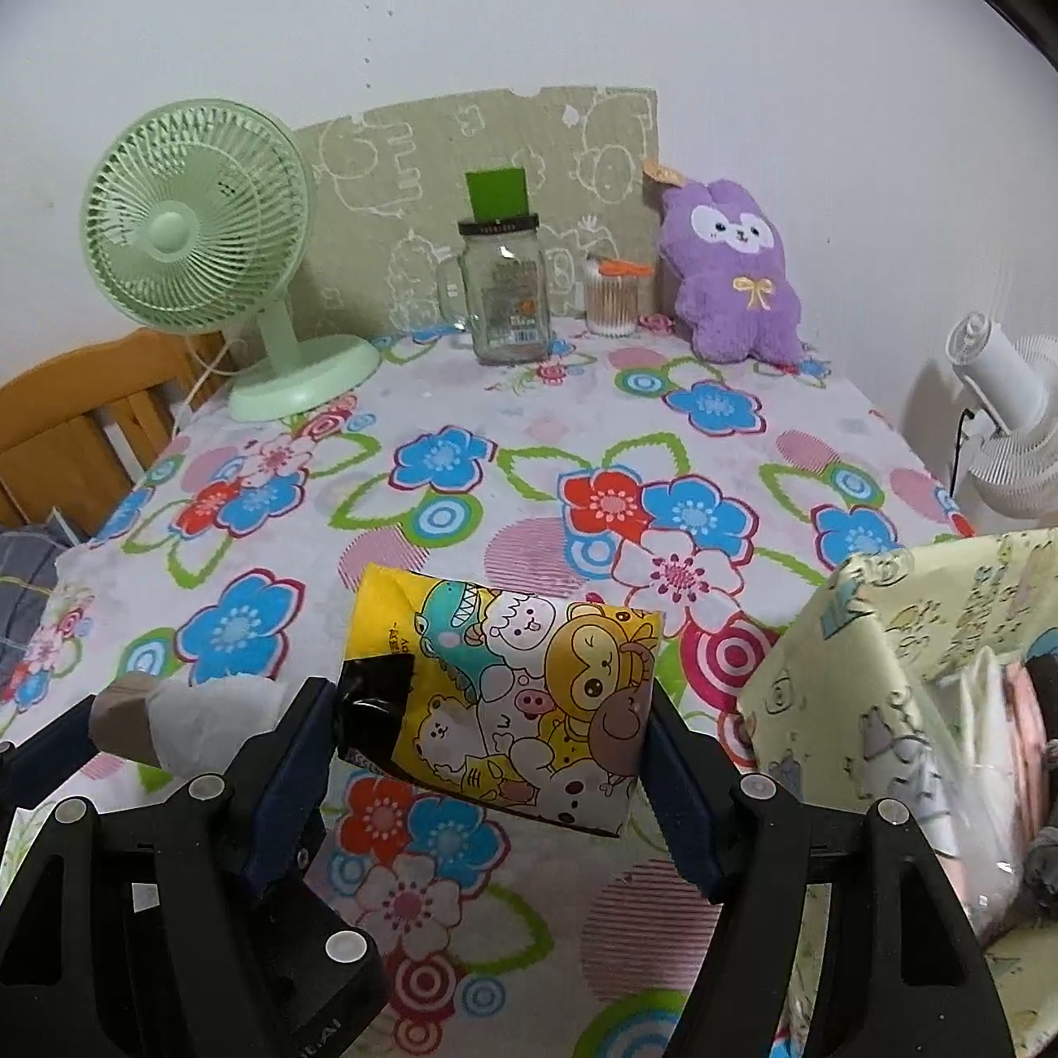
(1) Which is the smaller object in reality, the purple plush toy or the yellow cartoon pouch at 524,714?
Solution: the yellow cartoon pouch
(2) In this wrist-camera shot, is the yellow cartoon pouch to the right or the left of the purple plush toy?
Solution: left
(3) To place the pale yellow printed fabric bin at 899,618 at the yellow cartoon pouch, which direction across the image would it travel, left or right?
Solution: left
(4) If the pale yellow printed fabric bin at 899,618 stays put, does the purple plush toy need a nudge closer to the camera or farther from the camera to meet it?
Solution: closer
